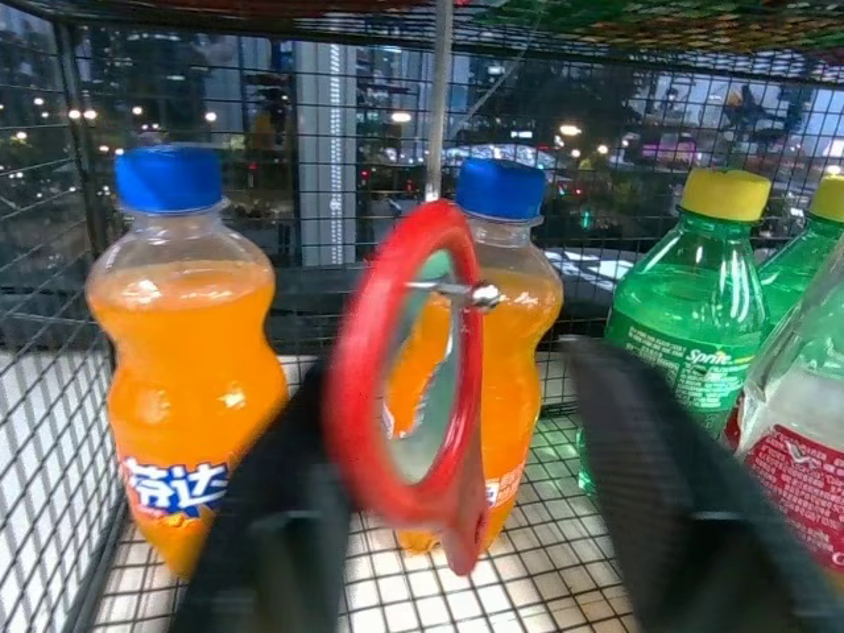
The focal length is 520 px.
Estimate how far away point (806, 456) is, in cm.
14.2
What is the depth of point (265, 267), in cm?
18.0
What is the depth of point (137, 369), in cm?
16.5
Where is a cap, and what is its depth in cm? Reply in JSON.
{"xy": [162, 178], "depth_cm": 14.9}
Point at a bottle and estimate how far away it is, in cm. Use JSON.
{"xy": [180, 290], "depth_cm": 15.0}
